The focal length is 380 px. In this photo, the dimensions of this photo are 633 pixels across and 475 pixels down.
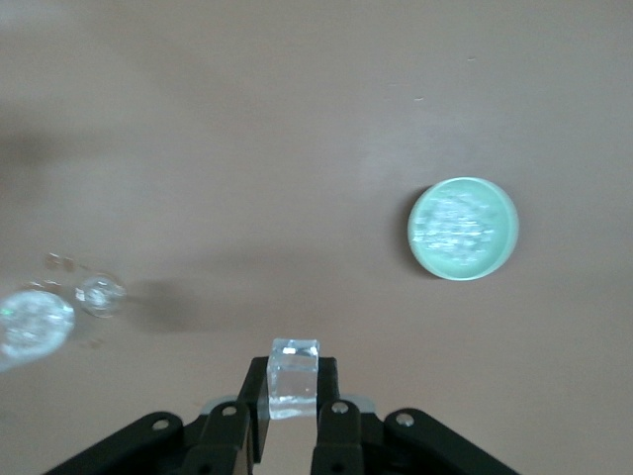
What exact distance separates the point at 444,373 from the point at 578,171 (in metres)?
0.346

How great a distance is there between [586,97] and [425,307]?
36.4cm

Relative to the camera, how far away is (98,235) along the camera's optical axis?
56.3 cm

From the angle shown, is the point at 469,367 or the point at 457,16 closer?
the point at 457,16

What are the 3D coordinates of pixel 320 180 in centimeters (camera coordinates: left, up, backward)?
(-0.3, 8.3, -54.4)

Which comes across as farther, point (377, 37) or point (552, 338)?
point (552, 338)

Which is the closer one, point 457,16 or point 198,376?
point 457,16

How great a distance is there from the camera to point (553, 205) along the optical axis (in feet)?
1.765

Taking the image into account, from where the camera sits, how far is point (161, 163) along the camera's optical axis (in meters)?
0.548

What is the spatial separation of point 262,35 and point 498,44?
0.323 m

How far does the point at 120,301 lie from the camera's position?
1.880ft

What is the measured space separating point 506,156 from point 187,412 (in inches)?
23.91

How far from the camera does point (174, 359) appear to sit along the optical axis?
58.1cm

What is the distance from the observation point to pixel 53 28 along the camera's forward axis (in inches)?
20.91

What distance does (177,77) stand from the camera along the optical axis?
534 millimetres

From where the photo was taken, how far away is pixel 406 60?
522 mm

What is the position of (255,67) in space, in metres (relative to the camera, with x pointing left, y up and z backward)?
(0.088, 0.238, -0.529)
